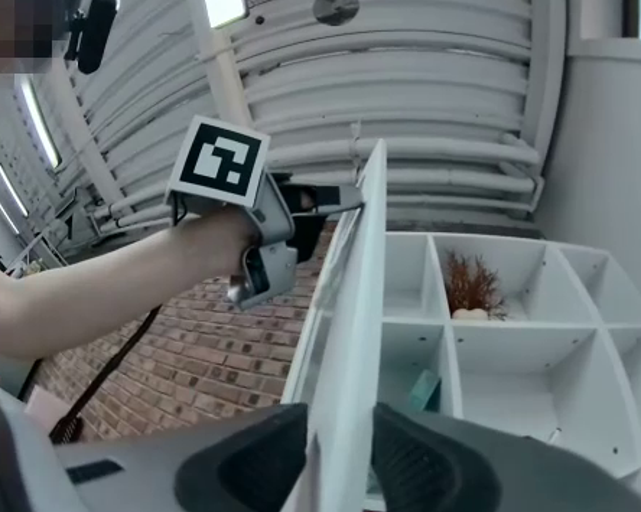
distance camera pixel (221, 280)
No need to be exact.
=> 44 inches
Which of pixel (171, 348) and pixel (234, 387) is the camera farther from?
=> pixel (171, 348)
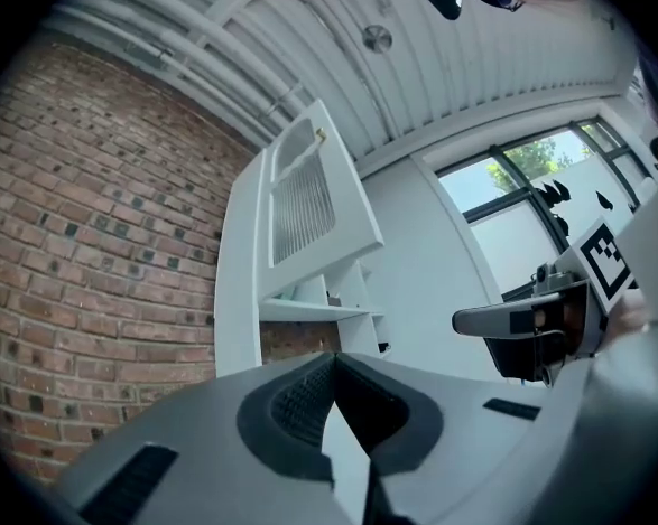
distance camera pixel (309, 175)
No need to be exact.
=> 15 inches
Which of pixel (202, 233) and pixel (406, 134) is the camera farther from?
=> pixel (406, 134)
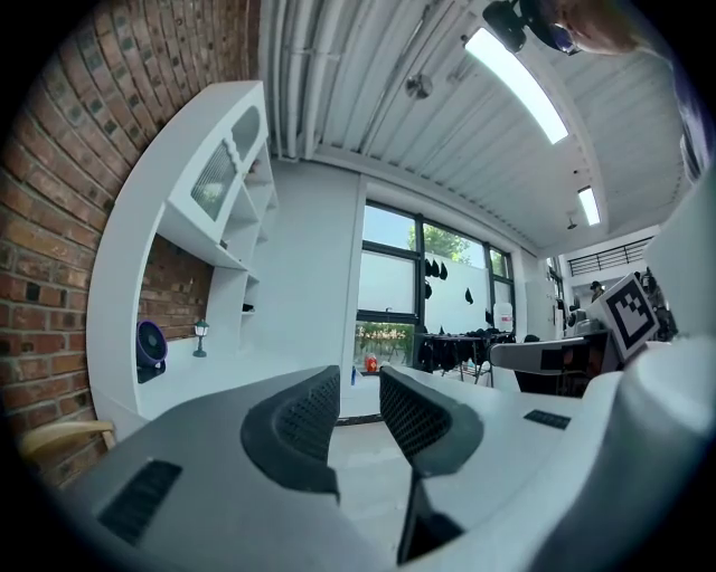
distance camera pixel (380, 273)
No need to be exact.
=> 80 inches
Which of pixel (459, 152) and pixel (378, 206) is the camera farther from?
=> pixel (378, 206)
